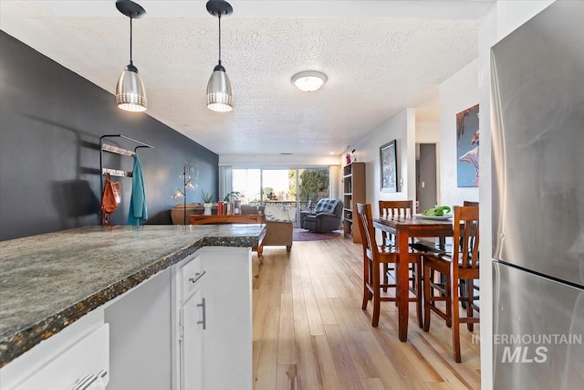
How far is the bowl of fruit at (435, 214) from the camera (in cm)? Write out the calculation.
Opposite edges: (414, 215), (452, 215)
Actual size ≈ 33.5 cm
Apparent size = 452 - 414 = 38 px
Focal length ≈ 270 px
Distance = focal length * actual size / apparent size = 270 * 33.5 / 38 = 238.0 cm
